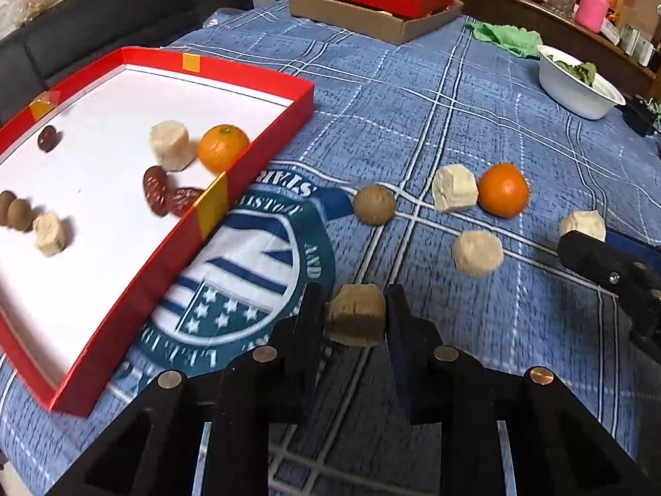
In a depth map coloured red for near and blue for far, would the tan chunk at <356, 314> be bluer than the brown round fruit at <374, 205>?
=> no
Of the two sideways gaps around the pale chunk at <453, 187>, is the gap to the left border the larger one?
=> yes
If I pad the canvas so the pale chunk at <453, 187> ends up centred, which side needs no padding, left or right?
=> left
